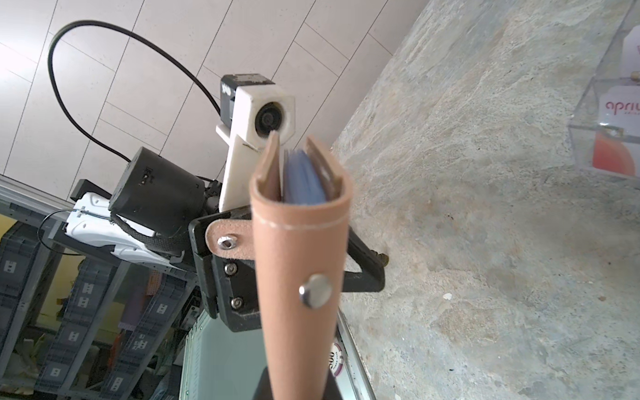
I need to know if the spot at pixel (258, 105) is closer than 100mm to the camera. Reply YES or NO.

NO

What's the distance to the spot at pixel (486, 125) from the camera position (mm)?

387mm

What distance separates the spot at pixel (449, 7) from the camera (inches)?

22in

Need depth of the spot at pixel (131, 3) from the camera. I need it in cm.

56cm

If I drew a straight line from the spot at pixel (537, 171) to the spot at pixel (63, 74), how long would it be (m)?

0.80m

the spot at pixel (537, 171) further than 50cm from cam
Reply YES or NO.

NO

